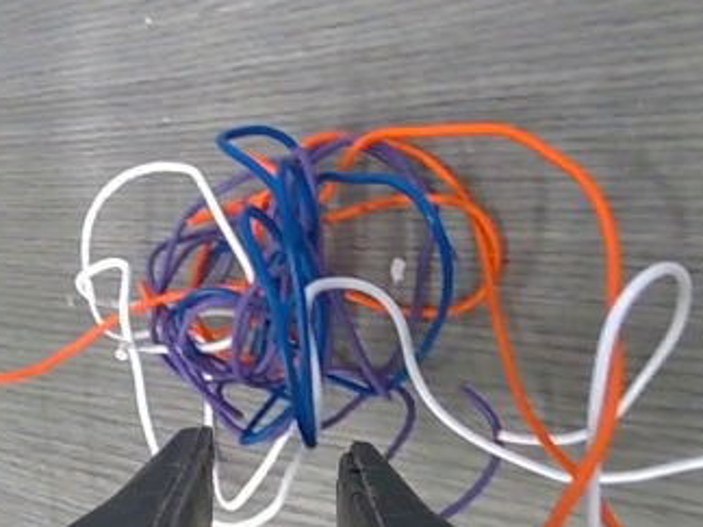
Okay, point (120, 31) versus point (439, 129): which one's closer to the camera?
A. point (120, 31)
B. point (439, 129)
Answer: B.
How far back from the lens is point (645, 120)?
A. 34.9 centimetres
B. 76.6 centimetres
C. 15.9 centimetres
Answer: C.
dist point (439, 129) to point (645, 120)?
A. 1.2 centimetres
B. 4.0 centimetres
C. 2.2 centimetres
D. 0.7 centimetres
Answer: B.
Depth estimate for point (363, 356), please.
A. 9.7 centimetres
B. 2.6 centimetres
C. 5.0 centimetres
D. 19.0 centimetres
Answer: D.
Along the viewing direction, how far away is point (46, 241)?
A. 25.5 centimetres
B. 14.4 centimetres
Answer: A.
